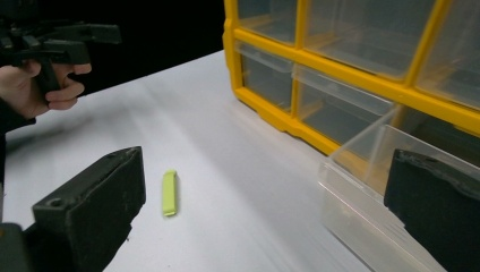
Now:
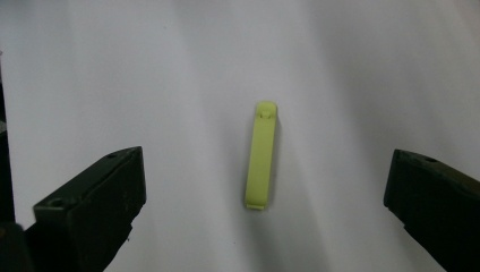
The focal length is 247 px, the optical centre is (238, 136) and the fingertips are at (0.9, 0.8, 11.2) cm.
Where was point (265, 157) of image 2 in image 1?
[170, 188]
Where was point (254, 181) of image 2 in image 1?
[166, 201]
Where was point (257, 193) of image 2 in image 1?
[169, 206]
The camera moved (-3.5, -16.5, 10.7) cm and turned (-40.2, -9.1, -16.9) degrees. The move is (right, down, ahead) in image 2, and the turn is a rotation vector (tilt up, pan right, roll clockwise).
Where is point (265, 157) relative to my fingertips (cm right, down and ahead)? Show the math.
Same point in image 1: (170, 188)
Lens distortion: small
Corrected for the turn = (170, 188) rotated by (40.2, 9.1, 16.9) degrees = (221, -13)
Parallax in y = -13 - 157 = -170 px
Pixels from centre = -13 - 136 = -149 px
Depth = (focal length × move down - pixels from centre × move ahead) / parallax = (247 × (-16.5) - (-149) × 10.7) / (-170) = (-4075.5 - (-1594.3)) / (-170) = -2481.2 / (-170) = 14.6 cm
Right of the camera = (x - centre x) × depth / focal length = (265 - 238) × 14.6 / 247 = 1.6 cm
Down from the camera = (y - centre y) × depth / focal length = (157 - 136) × 14.6 / 247 = 1.2 cm
From the fingertips = (right, down, depth) - fingertips = (1.6, 1.2, 14.6) - (0.9, 0.8, 11.2) = (0.7, 0.4, 3.4) cm
Would the fingertips close on that exact spot? no
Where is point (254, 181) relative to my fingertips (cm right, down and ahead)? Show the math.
Same point in image 1: (166, 201)
Lens distortion: small
Corrected for the turn = (166, 201) rotated by (40.2, 9.1, 16.9) degrees = (214, 1)
Parallax in y = 1 - 181 = -180 px
Pixels from centre = 1 - 136 = -135 px
Depth = (focal length × move down - pixels from centre × move ahead) / parallax = (247 × (-16.5) - (-135) × 10.7) / (-180) = (-4075.5 - (-1444.5)) / (-180) = -2631 / (-180) = 14.6 cm
Right of the camera = (x - centre x) × depth / focal length = (254 - 238) × 14.6 / 247 = 0.9 cm
Down from the camera = (y - centre y) × depth / focal length = (181 - 136) × 14.6 / 247 = 2.7 cm
From the fingertips = (right, down, depth) - fingertips = (0.9, 2.7, 14.6) - (0.9, 0.8, 11.2) = (0.0, 1.9, 3.4) cm
Would the fingertips close on that exact spot? no
